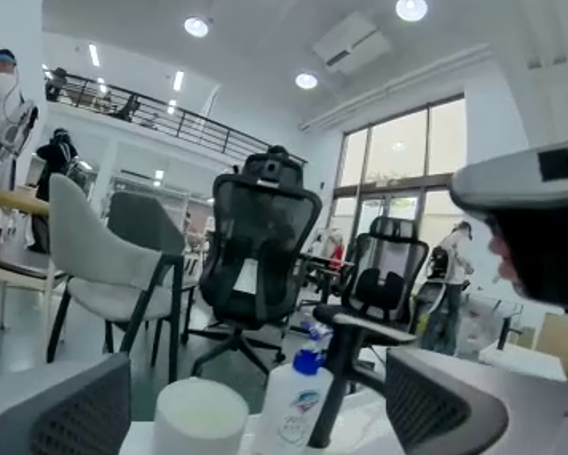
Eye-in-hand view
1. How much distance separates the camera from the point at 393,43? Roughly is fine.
401 centimeters
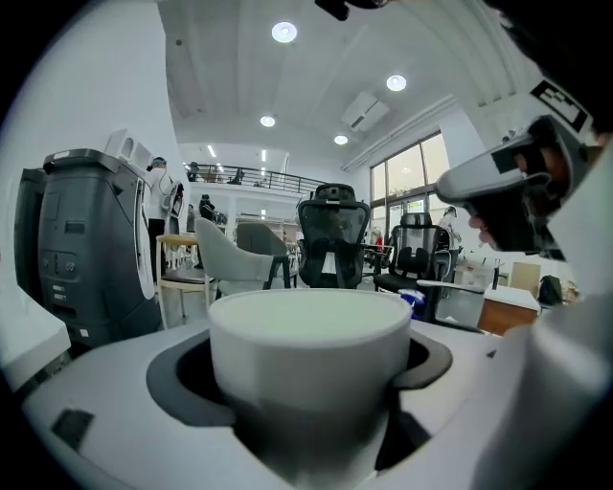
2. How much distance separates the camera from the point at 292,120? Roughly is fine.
451 centimeters
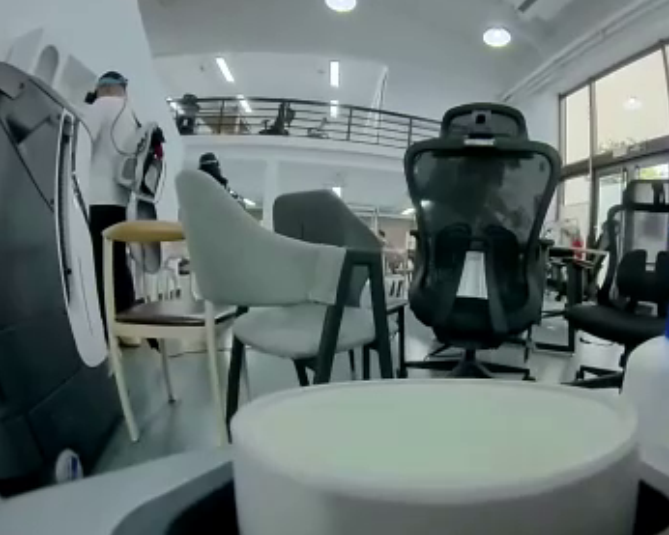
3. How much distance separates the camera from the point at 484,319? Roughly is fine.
84 centimeters
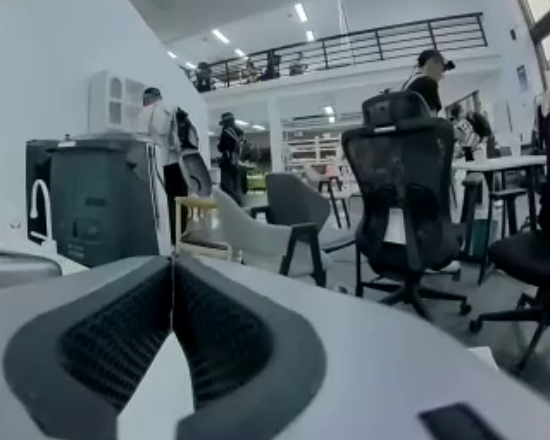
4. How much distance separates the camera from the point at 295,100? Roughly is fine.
599 centimeters
